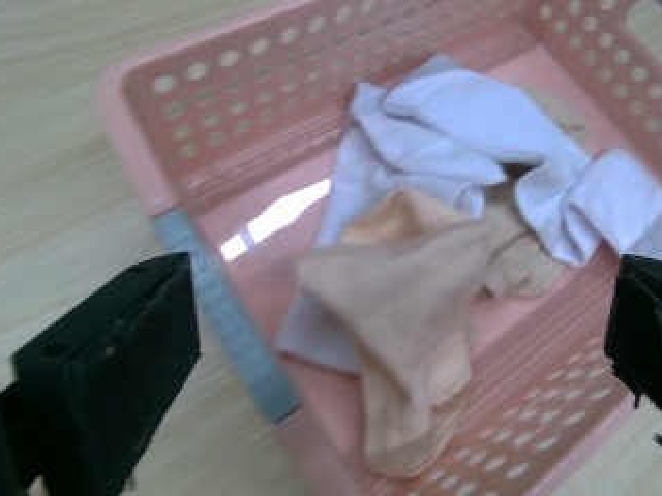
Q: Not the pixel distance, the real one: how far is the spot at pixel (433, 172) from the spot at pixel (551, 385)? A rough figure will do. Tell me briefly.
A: Roughly 5in in a straight line.
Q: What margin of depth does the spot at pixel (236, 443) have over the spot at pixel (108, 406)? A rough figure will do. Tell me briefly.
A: By about 6in.
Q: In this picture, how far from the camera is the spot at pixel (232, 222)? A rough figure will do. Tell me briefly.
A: 10in or so.
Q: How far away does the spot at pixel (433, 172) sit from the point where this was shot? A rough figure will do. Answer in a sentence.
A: Its depth is about 9in.
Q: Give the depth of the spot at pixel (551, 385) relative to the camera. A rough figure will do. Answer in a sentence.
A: Its depth is about 8in.
